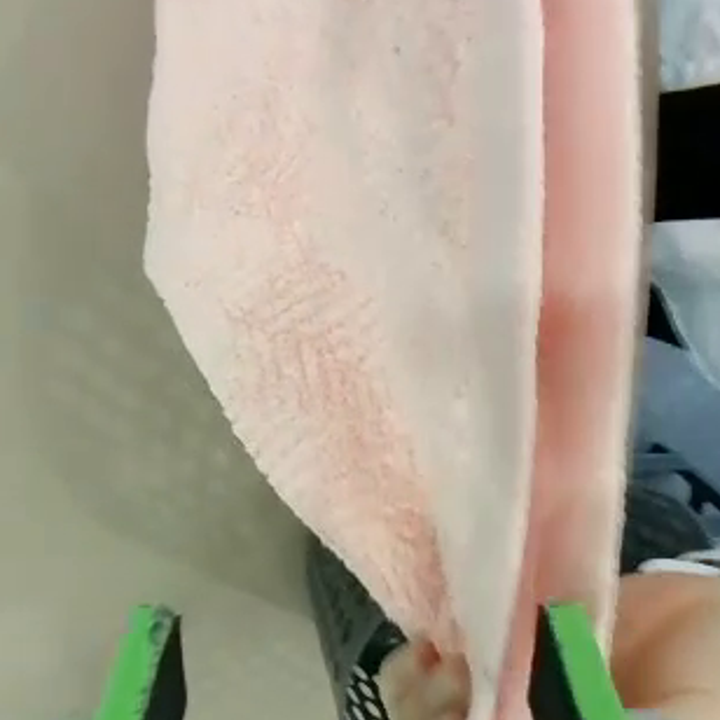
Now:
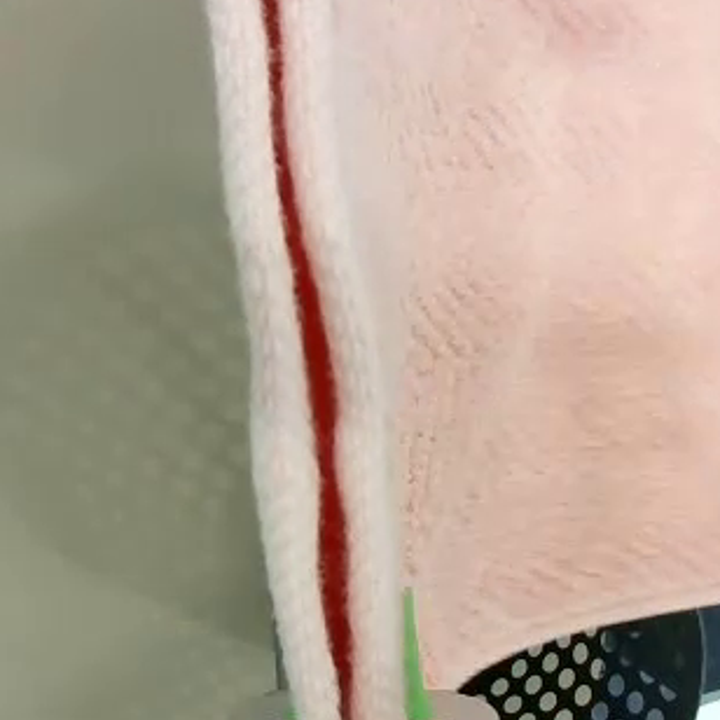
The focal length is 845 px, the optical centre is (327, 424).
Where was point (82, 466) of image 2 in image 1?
[126, 435]
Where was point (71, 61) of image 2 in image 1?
[124, 42]
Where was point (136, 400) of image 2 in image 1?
[181, 371]
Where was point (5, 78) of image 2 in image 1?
[59, 56]
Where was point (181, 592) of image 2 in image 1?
[218, 560]
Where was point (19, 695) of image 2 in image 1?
[55, 666]
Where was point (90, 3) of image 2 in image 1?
out of view
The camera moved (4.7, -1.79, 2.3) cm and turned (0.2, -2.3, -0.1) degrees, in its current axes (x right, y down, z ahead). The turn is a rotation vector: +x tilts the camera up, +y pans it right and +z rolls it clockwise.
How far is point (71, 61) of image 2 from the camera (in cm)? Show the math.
In image 1: (124, 42)
Lens distortion: too large to triangulate
Estimated depth ≈ 45.8 cm
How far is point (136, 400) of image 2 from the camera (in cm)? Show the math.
In image 1: (181, 371)
Lens distortion: small
With the camera's turn undone = (181, 371) rotated by (-0.2, 2.3, 0.1) degrees = (216, 374)
Parallax in x = 216 − 136 = 80 px
Pixels from centre = 216 − 327 = -111 px
Depth = (focal length × move right − pixels from centre × move ahead) ÷ parallax = (845 × 4.7 − (-111) × 2.3) ÷ 80 = (3971.5 − (-255.3)) ÷ 80 = 4226.8 ÷ 80 = 52.8 cm
